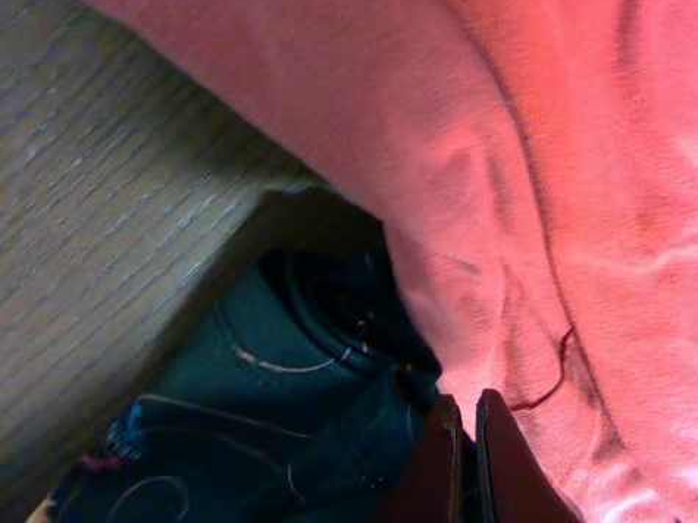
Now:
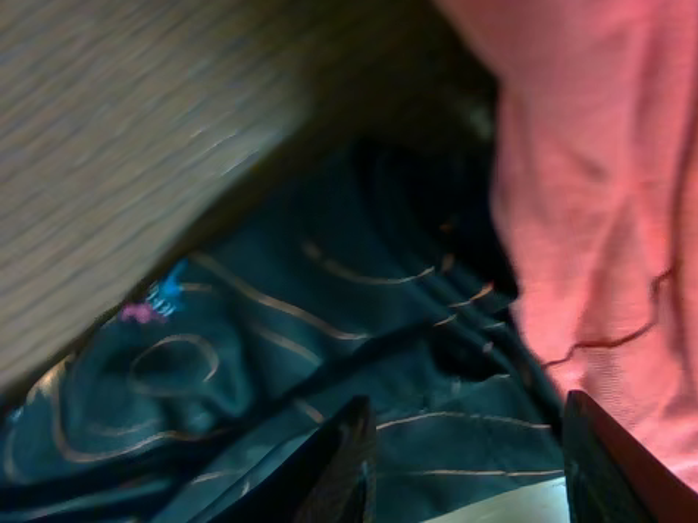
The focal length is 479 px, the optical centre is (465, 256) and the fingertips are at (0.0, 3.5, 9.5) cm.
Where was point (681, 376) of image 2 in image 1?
[601, 422]
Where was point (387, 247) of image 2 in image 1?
[312, 341]
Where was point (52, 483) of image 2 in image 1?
out of view
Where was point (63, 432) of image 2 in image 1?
out of view
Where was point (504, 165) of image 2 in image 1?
[398, 271]
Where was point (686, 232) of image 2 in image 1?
[569, 298]
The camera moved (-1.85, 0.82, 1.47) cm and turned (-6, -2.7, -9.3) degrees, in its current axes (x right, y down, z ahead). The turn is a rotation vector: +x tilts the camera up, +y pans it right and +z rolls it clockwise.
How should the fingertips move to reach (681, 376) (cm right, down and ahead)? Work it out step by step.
In image 1: (601, 422)
Lens distortion: small
Corrected for the turn = (601, 422) rotated by (6, 2.7, 9.3) degrees = (597, 390)
Disparity in x = 597 - 681 = -84 px
Pixels from centre = 597 - 465 = 132 px
Depth = (focal length * move right - pixels from centre * move ahead) / disparity = (479 * (-1.85) - 132 * 1.47) / (-84) = (-886.15 - 194.04) / (-84) = -1080.19 / (-84) = 12.9 cm
Right of the camera = (x - centre x) * depth / focal length = (681 - 465) * 12.9 / 479 = 5.8 cm
Down from the camera = (y - centre y) * depth / focal length = (376 - 256) * 12.9 / 479 = 3.2 cm
Offset = (right, down, depth) - fingertips = (5.8, 3.2, 12.9) - (0.0, 3.5, 9.5) = (5.8, -0.3, 3.4) cm
Between the fingers? no
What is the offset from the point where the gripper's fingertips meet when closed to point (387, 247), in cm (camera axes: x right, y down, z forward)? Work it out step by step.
In image 1: (312, 341)
Lens distortion: small
Corrected for the turn = (312, 341) rotated by (6, 2.7, 9.3) degrees = (330, 266)
Disparity in x = 330 - 387 = -57 px
Pixels from centre = 330 - 465 = -135 px
Depth = (focal length * move right - pixels from centre * move ahead) / disparity = (479 * (-1.85) - (-135) * 1.47) / (-57) = (-886.15 - (-198.45)) / (-57) = -687.7 / (-57) = 12.1 cm
Right of the camera = (x - centre x) * depth / focal length = (387 - 465) * 12.1 / 479 = -2.0 cm
Down from the camera = (y - centre y) * depth / focal length = (247 - 256) * 12.1 / 479 = -0.2 cm
Offset = (right, down, depth) - fingertips = (-2.0, -0.2, 12.1) - (0.0, 3.5, 9.5) = (-2.0, -3.7, 2.6) cm
Between the fingers? no
